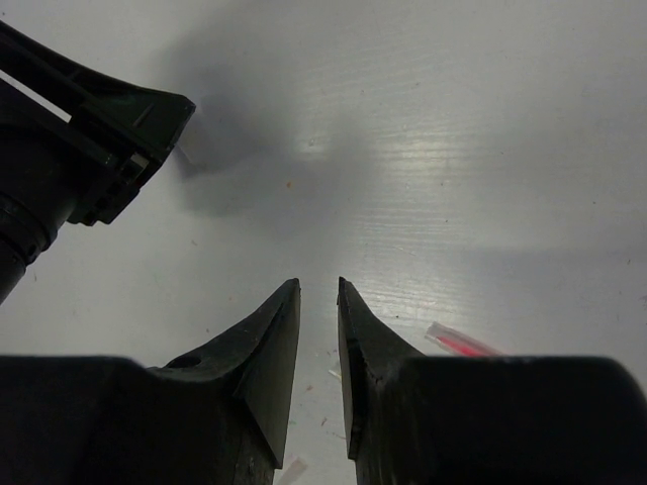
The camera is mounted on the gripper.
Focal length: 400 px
Point (167, 182) lies at roughly 33.1 cm from the camera.
Point (377, 40) sits 22.8 cm from the camera.
Comparing point (250, 156) and point (382, 160), the smaller distance from the camera belongs to point (382, 160).
The estimated depth of point (145, 277) from the camera is 36.7 cm.
From where the picture was taken, point (72, 130) is about 20.5 cm away.
The picture puts point (25, 262) at a depth of 18.9 cm.
